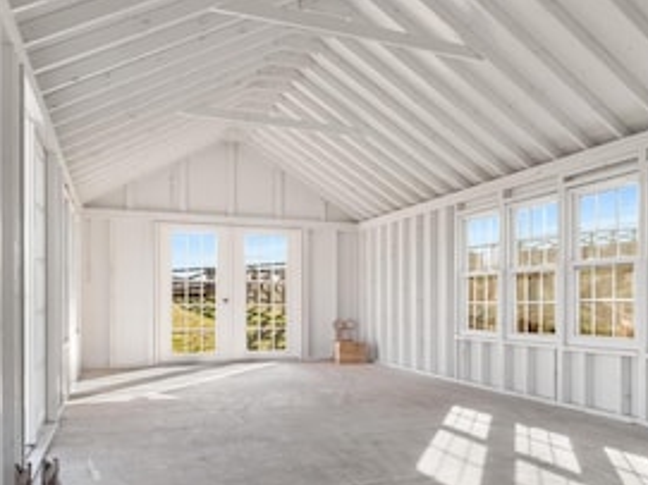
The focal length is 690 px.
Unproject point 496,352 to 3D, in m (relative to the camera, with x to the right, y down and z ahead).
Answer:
(2.31, 1.48, 8.90)

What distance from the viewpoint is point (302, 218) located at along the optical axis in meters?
14.1

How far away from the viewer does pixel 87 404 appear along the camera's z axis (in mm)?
8586

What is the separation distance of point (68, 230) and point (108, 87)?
346 centimetres

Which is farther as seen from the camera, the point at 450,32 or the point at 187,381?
the point at 187,381

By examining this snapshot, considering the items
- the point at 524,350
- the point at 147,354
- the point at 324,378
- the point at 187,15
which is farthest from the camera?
the point at 147,354

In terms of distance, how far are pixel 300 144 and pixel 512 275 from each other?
4.92m

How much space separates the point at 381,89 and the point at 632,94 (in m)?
3.32

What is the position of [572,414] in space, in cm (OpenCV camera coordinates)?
(259, 181, 674)

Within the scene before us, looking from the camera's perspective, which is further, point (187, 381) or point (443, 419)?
point (187, 381)

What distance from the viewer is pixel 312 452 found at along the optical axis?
5.53m

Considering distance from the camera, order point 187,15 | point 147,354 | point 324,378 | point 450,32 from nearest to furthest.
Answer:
1. point 187,15
2. point 450,32
3. point 324,378
4. point 147,354

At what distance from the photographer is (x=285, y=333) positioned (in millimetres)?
13914

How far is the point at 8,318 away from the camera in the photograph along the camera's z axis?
4123mm

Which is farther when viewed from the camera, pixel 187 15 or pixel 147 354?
pixel 147 354

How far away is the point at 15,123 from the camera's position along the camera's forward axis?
4403mm

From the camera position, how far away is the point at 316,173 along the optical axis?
12919 millimetres

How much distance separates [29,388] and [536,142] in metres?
5.29

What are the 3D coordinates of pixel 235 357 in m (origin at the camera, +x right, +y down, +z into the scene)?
(-1.53, 2.19, 13.58)

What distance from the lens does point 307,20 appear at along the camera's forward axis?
5843mm

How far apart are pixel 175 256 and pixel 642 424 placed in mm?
9483

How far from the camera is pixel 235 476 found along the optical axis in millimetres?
4918

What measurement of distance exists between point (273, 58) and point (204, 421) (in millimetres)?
4293
